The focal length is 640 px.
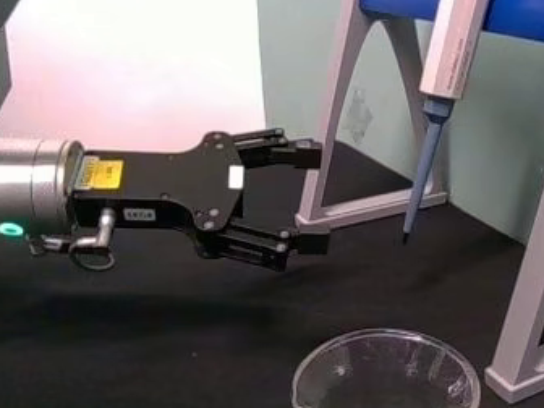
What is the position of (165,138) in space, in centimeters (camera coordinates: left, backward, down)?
(18.1, -114.7, -11.3)

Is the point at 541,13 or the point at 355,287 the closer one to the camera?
the point at 541,13

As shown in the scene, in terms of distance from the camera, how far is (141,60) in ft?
3.564

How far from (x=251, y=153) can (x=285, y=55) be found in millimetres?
639

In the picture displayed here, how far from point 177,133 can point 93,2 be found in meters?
0.246

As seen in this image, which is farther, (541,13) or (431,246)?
(431,246)

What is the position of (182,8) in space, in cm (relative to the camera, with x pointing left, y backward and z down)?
(14.2, -107.3, -31.6)

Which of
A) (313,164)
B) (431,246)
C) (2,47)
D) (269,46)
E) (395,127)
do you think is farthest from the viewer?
(269,46)

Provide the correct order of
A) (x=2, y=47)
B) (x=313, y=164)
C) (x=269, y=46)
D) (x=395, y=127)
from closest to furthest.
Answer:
1. (x=2, y=47)
2. (x=313, y=164)
3. (x=395, y=127)
4. (x=269, y=46)

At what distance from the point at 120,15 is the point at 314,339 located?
76.7 cm

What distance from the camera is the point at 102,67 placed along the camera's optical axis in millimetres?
1072

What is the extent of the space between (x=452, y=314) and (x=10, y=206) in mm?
304

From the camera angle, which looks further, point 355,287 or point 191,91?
point 191,91

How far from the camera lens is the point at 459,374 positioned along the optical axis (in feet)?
0.482

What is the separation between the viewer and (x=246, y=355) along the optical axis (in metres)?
0.437

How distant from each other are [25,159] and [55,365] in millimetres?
150

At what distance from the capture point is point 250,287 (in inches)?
20.58

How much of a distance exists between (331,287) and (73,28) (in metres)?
0.716

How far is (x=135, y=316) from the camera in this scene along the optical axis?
0.493 metres

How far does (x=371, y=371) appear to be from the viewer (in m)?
0.159

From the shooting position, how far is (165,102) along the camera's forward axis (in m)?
1.124

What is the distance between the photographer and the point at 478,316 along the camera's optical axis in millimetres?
458

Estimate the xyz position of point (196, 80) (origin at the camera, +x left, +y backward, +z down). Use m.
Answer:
(0.125, -1.124, -0.211)
